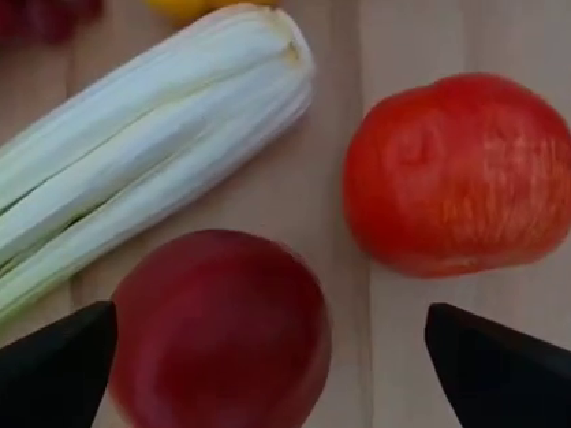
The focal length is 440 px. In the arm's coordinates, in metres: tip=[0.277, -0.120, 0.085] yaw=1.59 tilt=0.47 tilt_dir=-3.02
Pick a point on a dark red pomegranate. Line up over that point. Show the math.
Dark red pomegranate: pixel (217, 342)
Spot straight below the gripper: (275, 315)
Gap right in the image ≈ -0.019 m
Gap up in the image ≈ -0.007 m
Image right, in the arm's axes = (cos(yaw), sin(yaw)) = (cos(1.59), sin(1.59)) = (-0.019, 1.000)
Image up, in the arm's axes = (-sin(yaw), cos(yaw)) = (-1.000, -0.019)
Move = gap right × image right + gap up × image up = -0.019 × (-0.019, 1.000) + (-0.007) × (-1.000, -0.019) = (0.007, -0.019) m
Target = tip + move = (0.277, -0.120) + (0.007, -0.019) = (0.284, -0.139) m
Length of the move = √(0.007² + (-0.019)²) = 0.02025 m
Already lined up (within 0.02 m)? 0.02025 ≥ 0.02, so no
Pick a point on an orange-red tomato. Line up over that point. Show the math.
Orange-red tomato: pixel (463, 171)
Spot straight below the gripper: (275, 315)
Gap right in the image ≈ 0.055 m
Gap up in the image ≈ 0.044 m
Image right, in the arm's axes = (cos(yaw), sin(yaw)) = (cos(1.59), sin(1.59)) = (-0.019, 1.000)
Image up, in the arm's axes = (-sin(yaw), cos(yaw)) = (-1.000, -0.019)
Move = gap right × image right + gap up × image up = 0.055 × (-0.019, 1.000) + 0.044 × (-1.000, -0.019) = (-0.045, 0.054) m
Target = tip + move = (0.277, -0.120) + (-0.045, 0.054) = (0.232, -0.066) m
Length of the move = √((-0.045)² + 0.054²) = 0.070 m
Already lined up (within 0.02 m)? 0.070 ≥ 0.02, so no
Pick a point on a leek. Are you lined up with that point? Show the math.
Leek: pixel (60, 192)
Spot straight below the gripper: (275, 315)
Gap right in the image ≈ -0.082 m
Gap up in the image ≈ 0.049 m
Image right, in the arm's axes = (cos(yaw), sin(yaw)) = (cos(1.59), sin(1.59)) = (-0.019, 1.000)
Image up, in the arm's axes = (-sin(yaw), cos(yaw)) = (-1.000, -0.019)
Move = gap right × image right + gap up × image up = -0.082 × (-0.019, 1.000) + 0.049 × (-1.000, -0.019) = (-0.047, -0.083) m
Target = tip + move = (0.277, -0.120) + (-0.047, -0.083) = (0.230, -0.203) m
Length of the move = √((-0.047)² + (-0.083)²) = 0.095 m
Lined up (within 0.02 m)? 0.095 ≥ 0.02, so no
